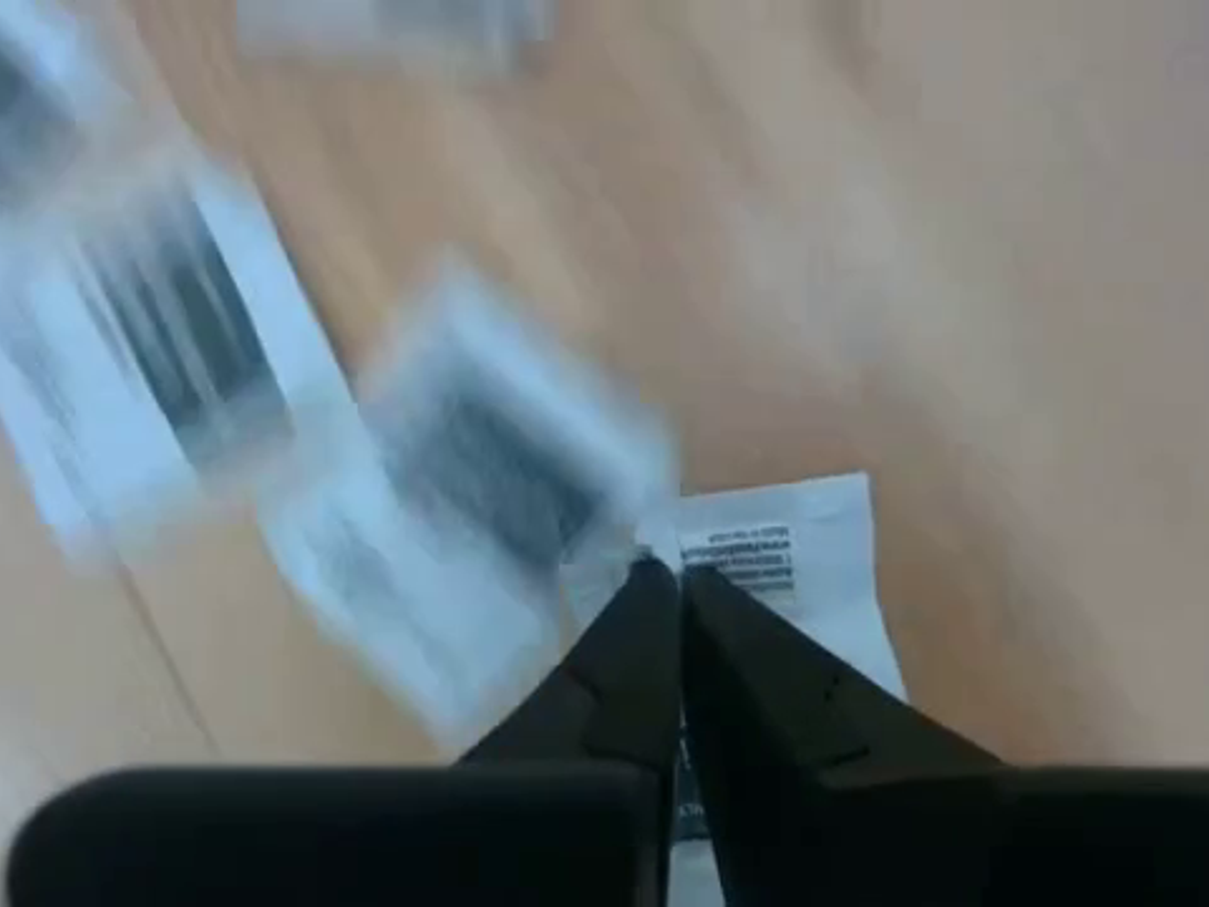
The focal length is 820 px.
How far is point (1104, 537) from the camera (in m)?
0.116
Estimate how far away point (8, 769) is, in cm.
12.8
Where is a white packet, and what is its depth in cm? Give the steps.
Location: (159, 369)
Endpoints: (85, 197), (215, 498)
Span in the image = sqrt((215 - 85)^2 + (498 - 197)^2) = 328 px
Actual span ≈ 5.3 cm
Distance from the camera = focal length * actual span / span in the image = 820 * 5.3 / 328 = 13.2 cm
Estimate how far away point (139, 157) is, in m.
0.130
